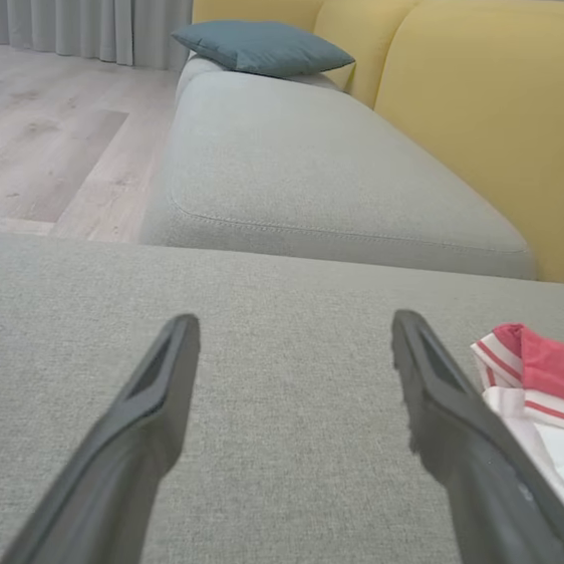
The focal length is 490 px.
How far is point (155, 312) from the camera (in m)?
0.34
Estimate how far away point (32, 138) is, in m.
1.70
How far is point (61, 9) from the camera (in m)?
3.15
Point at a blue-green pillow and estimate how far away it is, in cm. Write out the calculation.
Location: (254, 46)
Opposite edges: (185, 46), (343, 51)
Size in pixels = sqrt((343 - 185)^2 + (51 - 46)^2) = 158 px
Actual size ≈ 54.8 cm
Distance = focal length * actual size / size in pixels = 490 * 54.8 / 158 = 169.9 cm
